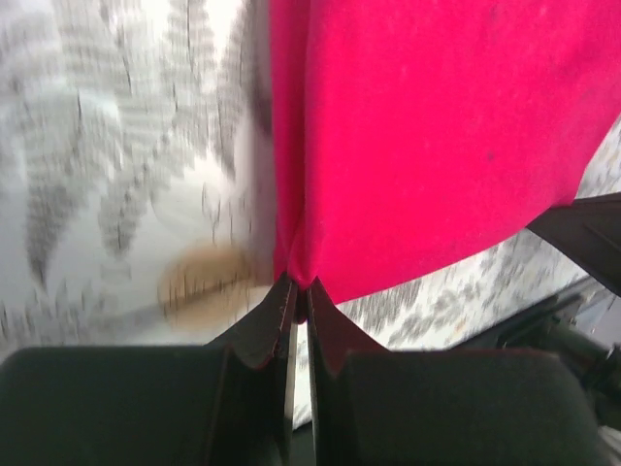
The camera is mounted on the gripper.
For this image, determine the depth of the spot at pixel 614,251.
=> 25 cm
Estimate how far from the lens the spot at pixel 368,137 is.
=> 14 cm
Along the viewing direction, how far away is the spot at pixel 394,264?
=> 18 cm
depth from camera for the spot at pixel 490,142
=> 19 cm
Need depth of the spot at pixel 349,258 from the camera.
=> 16 cm
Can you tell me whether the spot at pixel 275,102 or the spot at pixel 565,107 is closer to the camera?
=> The spot at pixel 275,102
